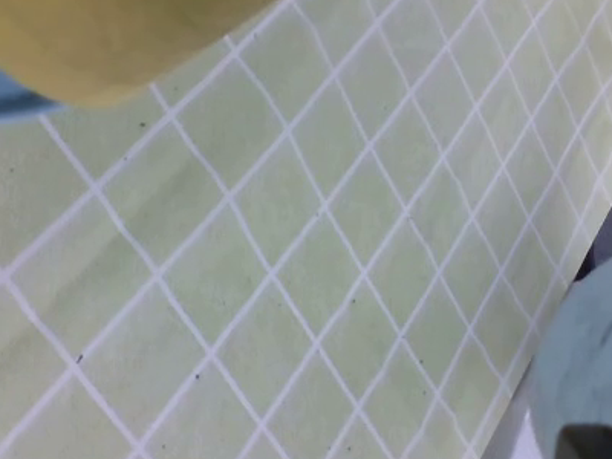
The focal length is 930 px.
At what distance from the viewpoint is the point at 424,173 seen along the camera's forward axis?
0.503m

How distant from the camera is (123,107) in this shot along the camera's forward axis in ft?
1.186

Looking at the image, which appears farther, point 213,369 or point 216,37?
point 213,369

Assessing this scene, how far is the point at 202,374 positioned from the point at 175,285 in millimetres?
37

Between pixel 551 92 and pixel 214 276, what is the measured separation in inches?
13.17

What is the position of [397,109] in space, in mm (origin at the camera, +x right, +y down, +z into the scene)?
(48, -63, 495)

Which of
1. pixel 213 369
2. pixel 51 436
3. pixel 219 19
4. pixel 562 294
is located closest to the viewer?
pixel 219 19

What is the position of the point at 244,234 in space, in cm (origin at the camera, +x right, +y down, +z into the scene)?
(-2.7, 0.2, 39.7)

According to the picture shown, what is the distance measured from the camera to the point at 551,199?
1.975 ft

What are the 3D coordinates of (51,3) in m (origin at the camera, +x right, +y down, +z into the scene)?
(-0.061, -0.054, 0.224)

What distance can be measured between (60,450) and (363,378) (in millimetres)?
165

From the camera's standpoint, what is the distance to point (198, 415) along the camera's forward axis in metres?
0.362

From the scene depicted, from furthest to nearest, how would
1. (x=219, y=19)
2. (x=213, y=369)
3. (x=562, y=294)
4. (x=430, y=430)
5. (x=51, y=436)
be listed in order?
(x=562, y=294) > (x=430, y=430) > (x=213, y=369) > (x=51, y=436) > (x=219, y=19)

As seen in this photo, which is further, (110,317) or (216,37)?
(110,317)

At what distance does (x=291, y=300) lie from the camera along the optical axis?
41.1 cm

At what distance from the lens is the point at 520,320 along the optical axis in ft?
1.807

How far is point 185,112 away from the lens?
38.5 cm

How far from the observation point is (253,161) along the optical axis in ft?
1.339

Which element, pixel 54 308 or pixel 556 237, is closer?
pixel 54 308

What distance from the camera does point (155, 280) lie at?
358 mm

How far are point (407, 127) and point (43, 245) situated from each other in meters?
0.235

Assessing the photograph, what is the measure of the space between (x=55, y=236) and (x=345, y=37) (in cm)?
20.5

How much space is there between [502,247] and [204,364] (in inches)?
9.53
